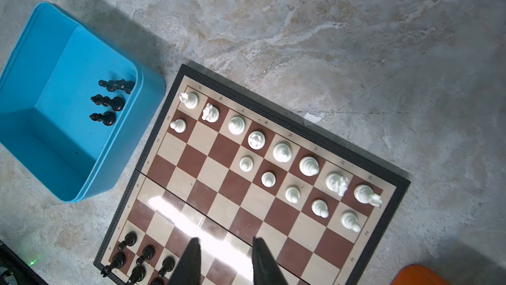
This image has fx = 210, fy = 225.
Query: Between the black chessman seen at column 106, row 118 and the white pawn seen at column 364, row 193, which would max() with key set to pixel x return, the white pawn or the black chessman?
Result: The white pawn.
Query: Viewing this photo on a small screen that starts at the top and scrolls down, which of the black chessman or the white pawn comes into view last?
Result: The white pawn.
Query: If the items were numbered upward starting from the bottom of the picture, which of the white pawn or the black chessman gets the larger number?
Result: The black chessman.
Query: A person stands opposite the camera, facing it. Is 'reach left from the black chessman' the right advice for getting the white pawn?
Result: Yes.
